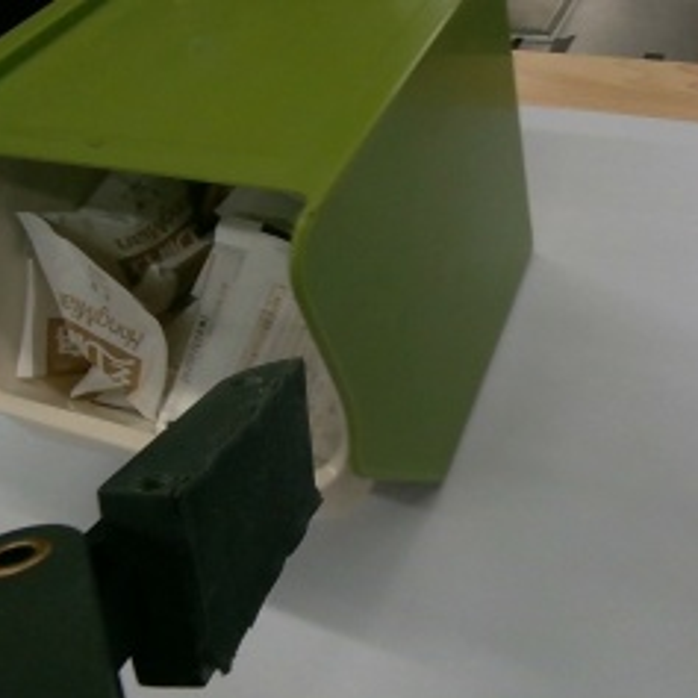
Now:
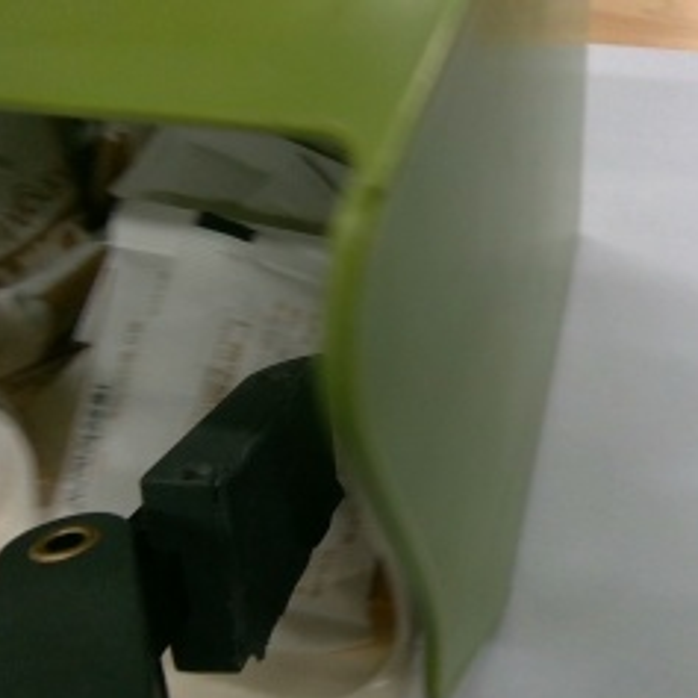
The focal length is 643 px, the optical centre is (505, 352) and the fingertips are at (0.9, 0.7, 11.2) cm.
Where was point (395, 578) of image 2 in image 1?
[339, 411]
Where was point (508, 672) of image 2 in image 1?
[439, 532]
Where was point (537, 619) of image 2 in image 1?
[472, 503]
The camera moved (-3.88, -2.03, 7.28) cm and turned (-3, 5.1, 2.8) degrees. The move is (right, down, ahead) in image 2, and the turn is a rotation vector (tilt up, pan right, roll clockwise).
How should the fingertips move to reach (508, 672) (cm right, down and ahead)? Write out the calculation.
Same point in image 1: (439, 532)
Lens distortion: small
Corrected for the turn = (439, 532) rotated by (3, -5.1, -2.8) degrees = (390, 503)
Parallax in y = 503 − 672 = -169 px
Pixels from centre = 503 − 352 = 151 px
Depth = (focal length × move down − pixels from centre × move ahead) ÷ parallax = (643 × (-2.03) − 151 × 7.28) ÷ (-169) = (-1305.29 − 1099.28) ÷ (-169) = -2404.57 ÷ (-169) = 14.2 cm
Right of the camera = (x − centre x) × depth ÷ focal length = (508 − 505) × 14.2 ÷ 643 = 0.1 cm
Down from the camera = (y − centre y) × depth ÷ focal length = (672 − 352) × 14.2 ÷ 643 = 7.1 cm
Offset = (right, down, depth) − fingertips = (0.1, 7.1, 14.2) − (0.9, 0.7, 11.2) = (-0.8, 6.4, 3.0) cm
Between the fingers? no
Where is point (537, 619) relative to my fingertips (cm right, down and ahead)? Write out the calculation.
Same point in image 1: (472, 503)
Lens distortion: small
Corrected for the turn = (472, 503) rotated by (3, -5.1, -2.8) degrees = (421, 472)
Parallax in y = 472 − 619 = -147 px
Pixels from centre = 472 − 352 = 120 px
Depth = (focal length × move down − pixels from centre × move ahead) ÷ parallax = (643 × (-2.03) − 120 × 7.28) ÷ (-147) = (-1305.29 − 873.6) ÷ (-147) = -2178.89 ÷ (-147) = 14.8 cm
Right of the camera = (x − centre x) × depth ÷ focal length = (537 − 505) × 14.8 ÷ 643 = 0.7 cm
Down from the camera = (y − centre y) × depth ÷ focal length = (619 − 352) × 14.8 ÷ 643 = 6.1 cm
Offset = (right, down, depth) − fingertips = (0.7, 6.1, 14.8) − (0.9, 0.7, 11.2) = (-0.2, 5.4, 3.6) cm
Between the fingers? no
